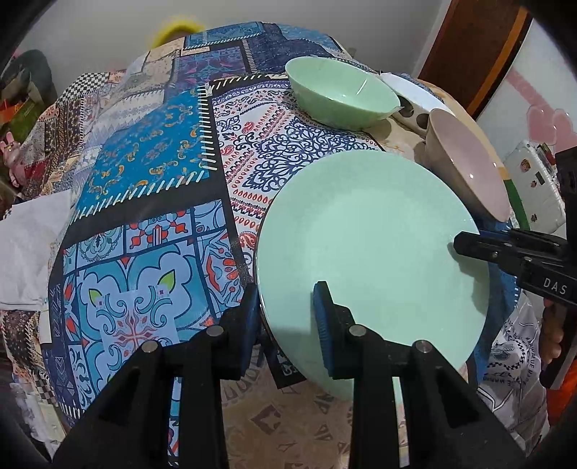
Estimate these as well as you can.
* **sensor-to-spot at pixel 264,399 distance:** 11.3 cm.
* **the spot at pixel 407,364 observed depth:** 6.3 cm.
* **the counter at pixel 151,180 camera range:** 18.4 cm.
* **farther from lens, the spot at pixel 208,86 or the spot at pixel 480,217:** The spot at pixel 208,86.
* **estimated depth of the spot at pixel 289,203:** 14.2 cm.
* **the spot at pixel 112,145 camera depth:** 20.7 cm.
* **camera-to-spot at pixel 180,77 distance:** 39.9 cm.
